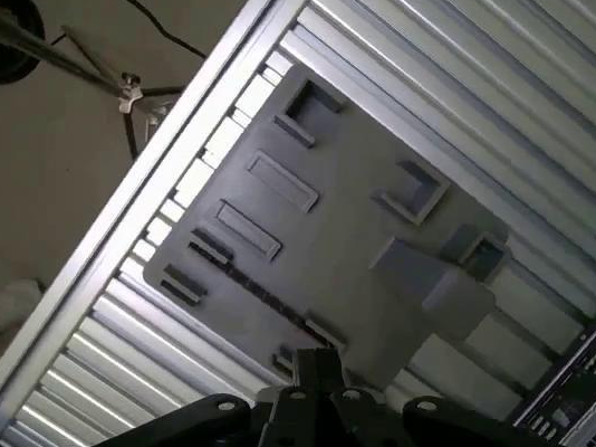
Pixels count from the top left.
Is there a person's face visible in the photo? No, there is not.
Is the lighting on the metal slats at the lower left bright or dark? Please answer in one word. Bright
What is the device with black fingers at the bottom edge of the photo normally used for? Gripping and moving objects
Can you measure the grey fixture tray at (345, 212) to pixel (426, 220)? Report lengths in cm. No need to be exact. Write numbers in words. six centimetres
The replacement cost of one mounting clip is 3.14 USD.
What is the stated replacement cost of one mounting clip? The stated replacement cost of one mounting clip is 3.14 USD.
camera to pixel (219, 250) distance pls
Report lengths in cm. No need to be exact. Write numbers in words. thirty-three centimetres
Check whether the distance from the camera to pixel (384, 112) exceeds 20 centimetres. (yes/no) yes
